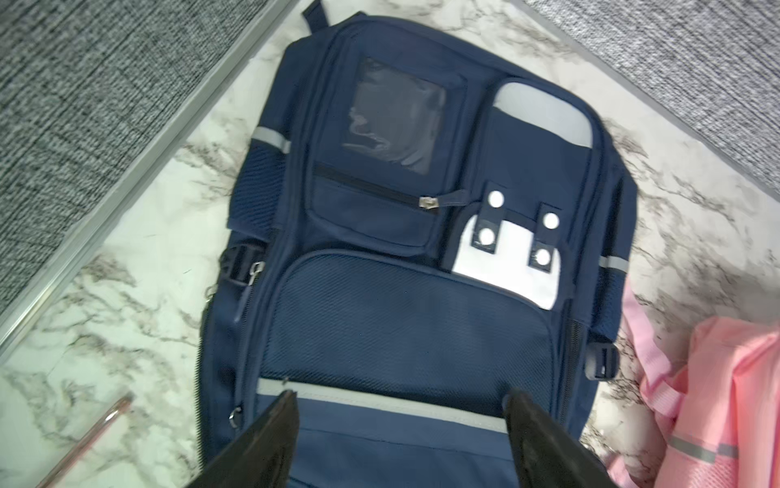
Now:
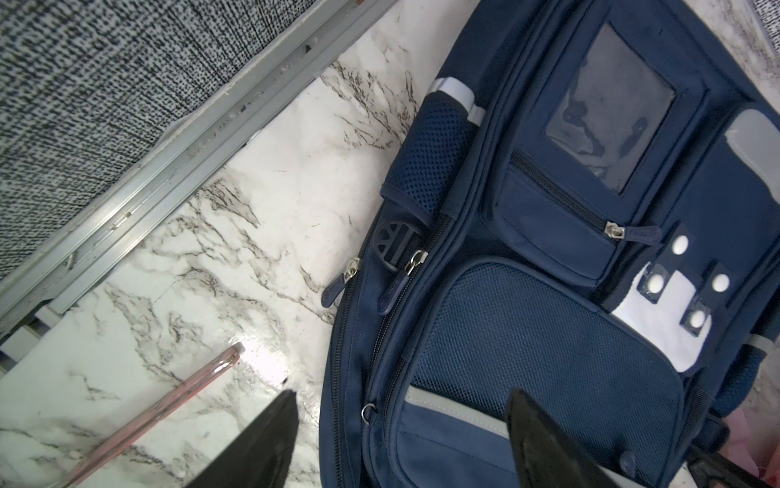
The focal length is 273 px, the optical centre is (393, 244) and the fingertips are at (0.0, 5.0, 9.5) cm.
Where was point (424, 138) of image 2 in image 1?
[247, 176]
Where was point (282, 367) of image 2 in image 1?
[175, 404]
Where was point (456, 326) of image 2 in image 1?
[298, 316]
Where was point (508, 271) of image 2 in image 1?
[338, 258]
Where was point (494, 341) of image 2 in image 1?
[340, 321]
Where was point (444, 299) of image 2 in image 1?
[279, 296]
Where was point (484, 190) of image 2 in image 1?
[301, 200]
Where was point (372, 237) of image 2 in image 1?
[221, 263]
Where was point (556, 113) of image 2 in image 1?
[345, 128]
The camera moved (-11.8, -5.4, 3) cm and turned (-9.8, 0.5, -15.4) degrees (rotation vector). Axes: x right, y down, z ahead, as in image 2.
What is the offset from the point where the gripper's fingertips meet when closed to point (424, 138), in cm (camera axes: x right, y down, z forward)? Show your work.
Match in image 1: (247, 176)
Lens distortion: small
With the camera's turn undone = (247, 176) rotated by (9.8, -0.5, 15.4) degrees = (265, 83)
Parallax in x = 265 - 424 = -159 px
Pixels from centre = 265 - 393 = -128 px
Depth = (focal length × move right - pixels from centre × move ahead) / parallax = (273 × (-11.8) - (-128) × 3) / (-159) = (-3221.4 - (-384)) / (-159) = -2837.4 / (-159) = 17.8 cm
Right of the camera ≈ 2.0 cm
Down from the camera ≈ -6.5 cm
Offset = (right, down, depth) - fingertips = (2.0, -6.5, 17.8) - (0.0, 5.0, 9.5) = (2.0, -11.5, 8.3) cm
Between the fingers? no
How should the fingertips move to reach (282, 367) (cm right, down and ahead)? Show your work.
Match in image 1: (175, 404)
Lens distortion: small
With the camera's turn undone = (175, 404) rotated by (9.8, -0.5, 15.4) degrees = (158, 290)
Parallax in x = 158 - 282 = -124 px
Pixels from centre = 158 - 393 = -235 px
Depth = (focal length × move right - pixels from centre × move ahead) / parallax = (273 × (-11.8) - (-235) × 3) / (-124) = (-3221.4 - (-705)) / (-124) = -2516.4 / (-124) = 20.3 cm
Right of the camera ≈ -8.3 cm
Down from the camera ≈ 8.5 cm
Offset = (right, down, depth) - fingertips = (-8.3, 8.5, 20.3) - (0.0, 5.0, 9.5) = (-8.3, 3.5, 10.8) cm
Between the fingers? no
